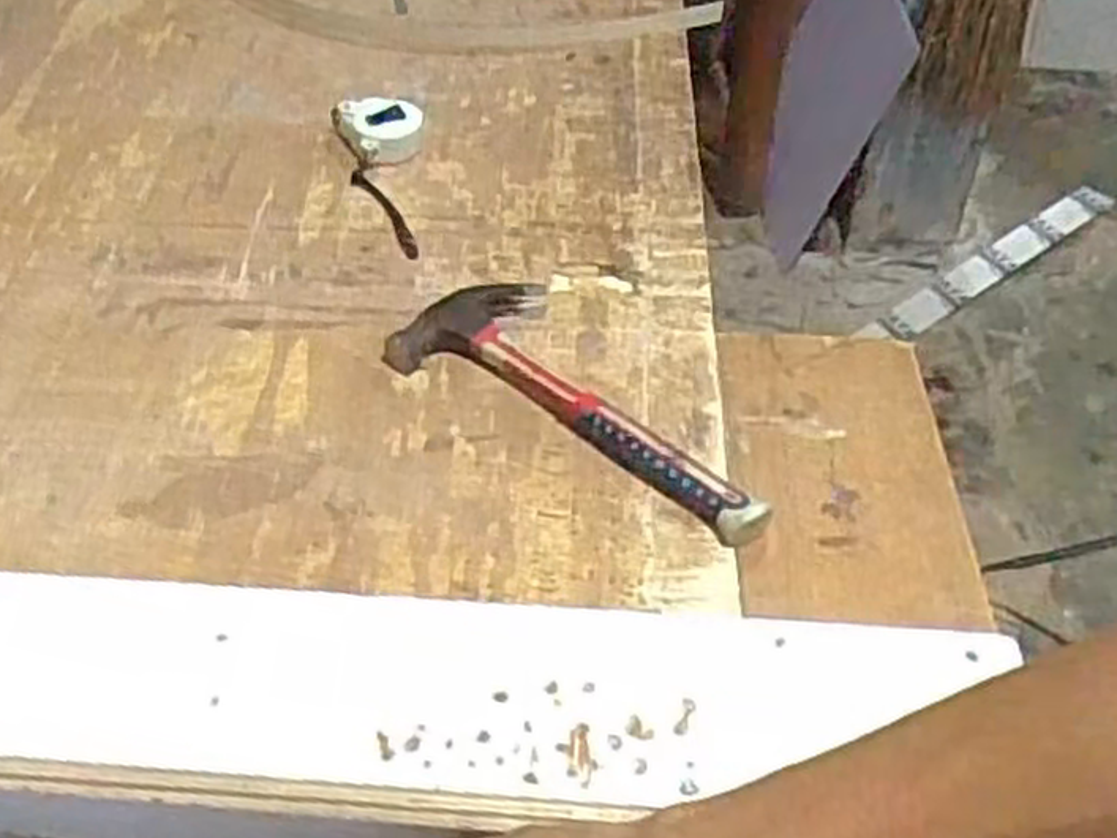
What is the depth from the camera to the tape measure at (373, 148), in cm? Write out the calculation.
Opposite edges: (412, 102), (406, 259)
Physical size parallel to the image plane ≈ 13.2 cm
Apparent size = √((412 − 406)² + (259 − 102)²) = 157 px
Focal length ≈ 1160 px
Depth = focal length × physical size ÷ apparent size = 1160 × 13.2 ÷ 157 = 97.5 cm
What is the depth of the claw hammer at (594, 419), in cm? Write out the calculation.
Opposite edges: (401, 326), (769, 519)
Physical size parallel to the image plane ≈ 27.9 cm
Apparent size = √((769 − 401)² + (519 − 326)²) = 416 px
Depth = focal length × physical size ÷ apparent size = 1160 × 27.9 ÷ 416 = 77.8 cm
